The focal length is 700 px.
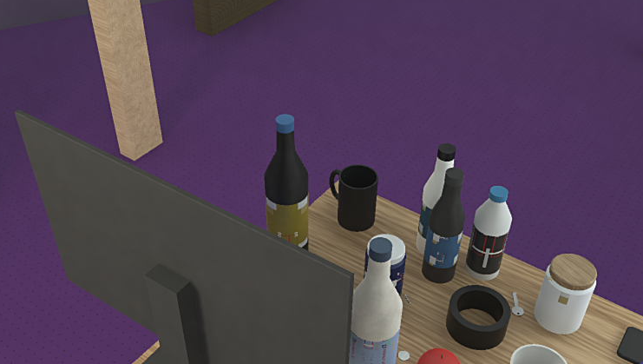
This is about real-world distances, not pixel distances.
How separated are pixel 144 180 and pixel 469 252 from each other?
66.0 centimetres

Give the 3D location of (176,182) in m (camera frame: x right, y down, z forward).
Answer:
(-0.503, 0.000, 2.434)

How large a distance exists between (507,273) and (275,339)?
23.45 inches

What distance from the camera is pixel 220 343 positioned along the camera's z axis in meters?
0.934

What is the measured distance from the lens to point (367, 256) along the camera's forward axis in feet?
3.884

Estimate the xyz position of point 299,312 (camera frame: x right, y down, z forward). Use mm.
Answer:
(-24, 146, 783)

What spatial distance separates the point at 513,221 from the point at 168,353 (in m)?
1.567

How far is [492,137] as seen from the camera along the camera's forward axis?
2.661m

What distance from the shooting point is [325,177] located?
2463mm

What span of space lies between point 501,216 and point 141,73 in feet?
5.130

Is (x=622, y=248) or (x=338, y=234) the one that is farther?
(x=622, y=248)

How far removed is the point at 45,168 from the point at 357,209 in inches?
23.19

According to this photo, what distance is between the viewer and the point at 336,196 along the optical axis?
140.6 cm

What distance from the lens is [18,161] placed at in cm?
251.5

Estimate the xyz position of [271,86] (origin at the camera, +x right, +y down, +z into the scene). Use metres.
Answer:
(-0.210, -0.397, 2.926)

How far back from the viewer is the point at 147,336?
191.6cm

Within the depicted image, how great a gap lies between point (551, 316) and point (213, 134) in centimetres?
173.9

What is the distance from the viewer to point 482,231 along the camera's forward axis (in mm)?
1210

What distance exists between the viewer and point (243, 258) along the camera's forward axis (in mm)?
790
